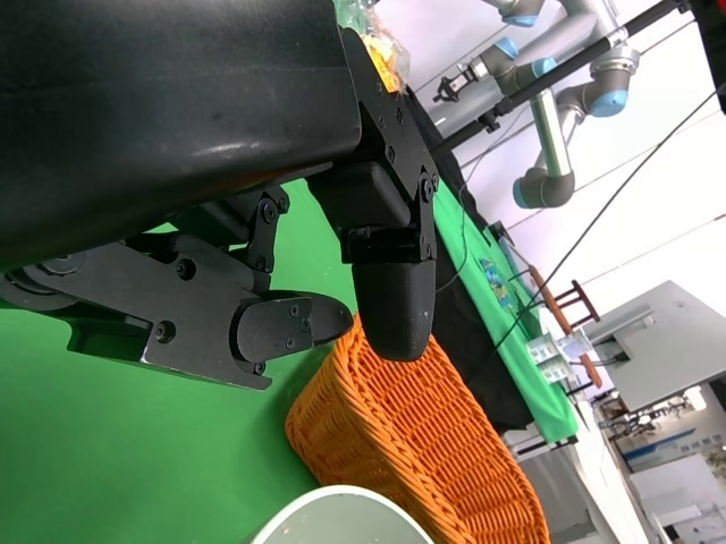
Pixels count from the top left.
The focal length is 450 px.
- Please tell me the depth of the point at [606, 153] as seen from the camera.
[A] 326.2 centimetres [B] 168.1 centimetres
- B
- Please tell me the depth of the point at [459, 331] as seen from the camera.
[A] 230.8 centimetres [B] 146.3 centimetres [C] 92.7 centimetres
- C
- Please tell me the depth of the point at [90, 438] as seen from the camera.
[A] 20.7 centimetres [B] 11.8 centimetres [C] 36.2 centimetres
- A
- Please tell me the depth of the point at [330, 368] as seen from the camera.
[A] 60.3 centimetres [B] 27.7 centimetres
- B
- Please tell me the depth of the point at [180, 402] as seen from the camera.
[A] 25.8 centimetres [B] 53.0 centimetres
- A
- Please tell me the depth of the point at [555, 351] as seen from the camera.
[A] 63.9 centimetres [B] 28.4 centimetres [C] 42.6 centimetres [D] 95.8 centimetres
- D
